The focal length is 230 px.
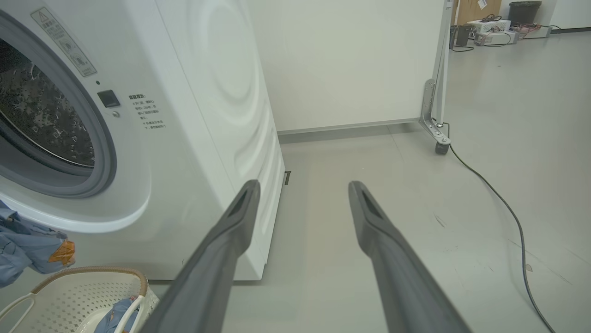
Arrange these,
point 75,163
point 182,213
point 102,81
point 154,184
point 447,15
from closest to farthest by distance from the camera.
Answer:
point 102,81 → point 154,184 → point 182,213 → point 75,163 → point 447,15

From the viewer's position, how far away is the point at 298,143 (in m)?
1.110

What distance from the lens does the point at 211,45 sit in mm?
380

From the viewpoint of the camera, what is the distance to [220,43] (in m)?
0.408

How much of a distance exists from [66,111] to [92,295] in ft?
1.452

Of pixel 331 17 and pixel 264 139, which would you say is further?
pixel 331 17

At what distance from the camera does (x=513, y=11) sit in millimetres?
1921

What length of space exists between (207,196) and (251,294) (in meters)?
0.304

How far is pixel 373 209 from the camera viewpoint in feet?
0.330

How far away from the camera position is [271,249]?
0.636 meters

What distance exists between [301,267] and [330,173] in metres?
0.403

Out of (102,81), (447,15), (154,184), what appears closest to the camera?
(102,81)

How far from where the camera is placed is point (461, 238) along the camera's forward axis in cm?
55.7

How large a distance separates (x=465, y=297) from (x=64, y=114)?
99.6cm

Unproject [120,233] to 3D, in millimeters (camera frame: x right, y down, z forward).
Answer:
(-341, 104, 450)

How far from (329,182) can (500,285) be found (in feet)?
1.730

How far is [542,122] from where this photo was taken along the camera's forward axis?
34.99 inches

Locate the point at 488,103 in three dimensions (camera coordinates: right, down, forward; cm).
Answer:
(97.7, -38.5, 108.7)

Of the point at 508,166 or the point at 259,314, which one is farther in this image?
the point at 508,166

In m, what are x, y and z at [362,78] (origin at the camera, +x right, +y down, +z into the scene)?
(0.259, -0.381, 0.833)

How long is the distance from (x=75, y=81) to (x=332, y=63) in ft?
2.409

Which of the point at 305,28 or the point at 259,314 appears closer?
the point at 259,314

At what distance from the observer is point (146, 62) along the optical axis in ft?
0.828
